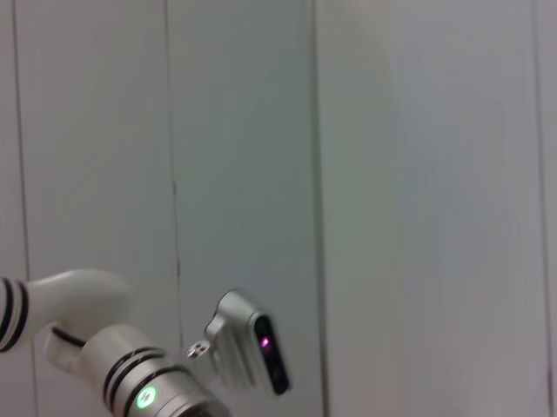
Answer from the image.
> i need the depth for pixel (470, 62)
Roughly 27 inches
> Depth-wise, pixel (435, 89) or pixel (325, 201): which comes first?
Pixel (435, 89)
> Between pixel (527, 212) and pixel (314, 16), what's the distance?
Roughly 32 inches
